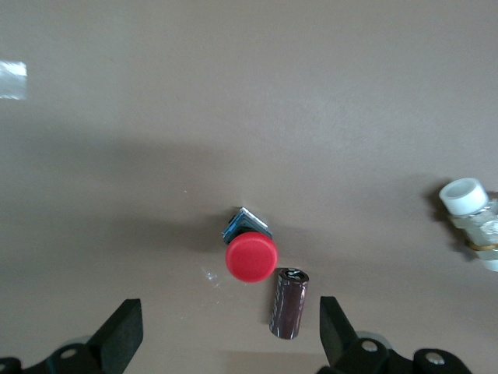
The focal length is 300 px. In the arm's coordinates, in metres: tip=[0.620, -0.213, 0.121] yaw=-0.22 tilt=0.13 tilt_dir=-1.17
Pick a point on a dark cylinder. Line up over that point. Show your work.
Dark cylinder: pixel (289, 301)
Where the gripper would land: (231, 264)
Gap right in the picture ≈ 0.052 m
Gap up in the picture ≈ -0.065 m
Picture right, in the arm's axes = (cos(yaw), sin(yaw)) = (cos(-0.22), sin(-0.22)) = (0.976, -0.218)
Picture up, in the arm's axes = (-sin(yaw), cos(yaw)) = (0.218, 0.976)
Move = gap right * picture right + gap up * picture up = 0.052 * (0.976, -0.218) + (-0.065) * (0.218, 0.976) = (0.037, -0.075) m
Target = tip + move = (0.620, -0.213) + (0.037, -0.075) = (0.657, -0.288) m
Length of the move = sqrt(0.037^2 + (-0.075)^2) = 0.084 m
Lined up already (within 0.02 m)? 0.084 >= 0.02, so no
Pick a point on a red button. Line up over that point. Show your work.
Red button: pixel (250, 257)
Where the gripper would land: (231, 264)
Gap right in the picture ≈ 0.014 m
Gap up in the picture ≈ 0.004 m
Picture right, in the arm's axes = (cos(yaw), sin(yaw)) = (cos(-0.22), sin(-0.22)) = (0.976, -0.218)
Picture up, in the arm's axes = (-sin(yaw), cos(yaw)) = (0.218, 0.976)
Move = gap right * picture right + gap up * picture up = 0.014 * (0.976, -0.218) + 0.004 * (0.218, 0.976) = (0.015, 0.001) m
Target = tip + move = (0.620, -0.213) + (0.015, 0.001) = (0.635, -0.212) m
Length of the move = sqrt(0.015^2 + 0.001^2) = 0.015 m
Lined up already (within 0.02 m)? 0.015 < 0.02, so yes
